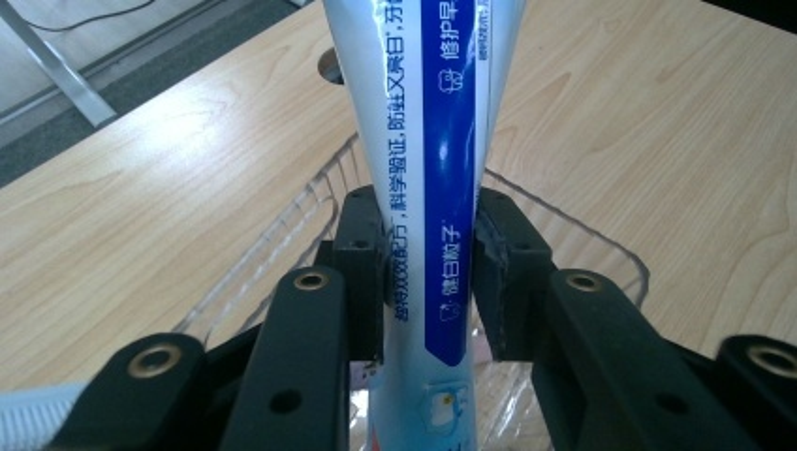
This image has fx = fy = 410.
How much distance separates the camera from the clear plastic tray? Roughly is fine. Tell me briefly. Measured from the camera, the clear plastic tray is 18 cm away.
